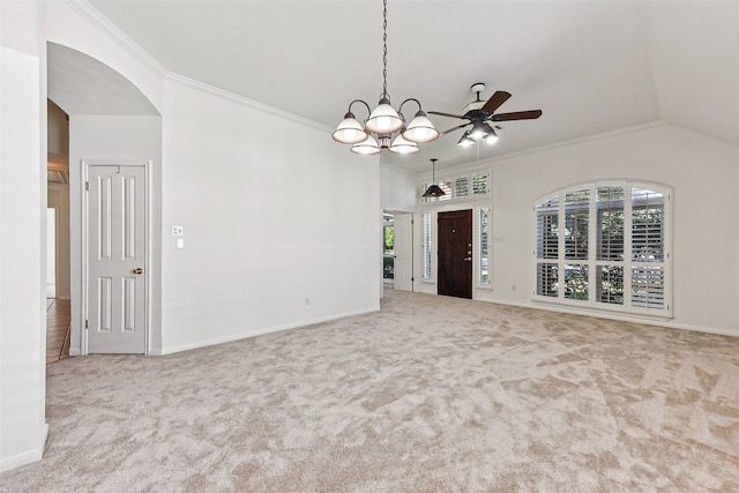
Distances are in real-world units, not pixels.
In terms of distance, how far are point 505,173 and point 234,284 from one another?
5629 mm

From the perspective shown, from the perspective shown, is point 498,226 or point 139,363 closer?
point 139,363

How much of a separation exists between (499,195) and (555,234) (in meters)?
1.40

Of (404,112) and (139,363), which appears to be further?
(404,112)

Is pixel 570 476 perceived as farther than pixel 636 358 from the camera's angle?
No

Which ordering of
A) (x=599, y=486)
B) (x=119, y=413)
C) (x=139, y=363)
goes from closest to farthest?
(x=599, y=486)
(x=119, y=413)
(x=139, y=363)

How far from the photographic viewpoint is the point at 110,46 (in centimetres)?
285

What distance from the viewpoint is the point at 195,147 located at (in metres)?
3.83

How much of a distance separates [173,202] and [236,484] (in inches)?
121

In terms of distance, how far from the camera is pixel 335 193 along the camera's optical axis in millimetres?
5320

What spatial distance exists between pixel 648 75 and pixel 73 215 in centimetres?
652

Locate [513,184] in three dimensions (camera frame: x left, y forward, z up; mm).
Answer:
(-2946, 6633, 1278)

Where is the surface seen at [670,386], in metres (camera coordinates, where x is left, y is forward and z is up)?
(-2.64, 2.84, -1.23)

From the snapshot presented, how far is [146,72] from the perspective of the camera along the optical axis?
3.28 m

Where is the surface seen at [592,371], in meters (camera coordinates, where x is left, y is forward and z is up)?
(-2.18, 3.16, -1.22)

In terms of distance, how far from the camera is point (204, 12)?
8.65 feet

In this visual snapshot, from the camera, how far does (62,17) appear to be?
2443 mm

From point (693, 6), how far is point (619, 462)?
3.13 meters

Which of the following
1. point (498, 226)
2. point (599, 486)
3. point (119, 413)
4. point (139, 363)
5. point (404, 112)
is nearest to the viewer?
point (599, 486)

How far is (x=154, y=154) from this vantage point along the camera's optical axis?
11.8 feet

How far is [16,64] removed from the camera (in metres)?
1.82

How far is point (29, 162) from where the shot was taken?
185 cm

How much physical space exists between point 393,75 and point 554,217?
14.2ft
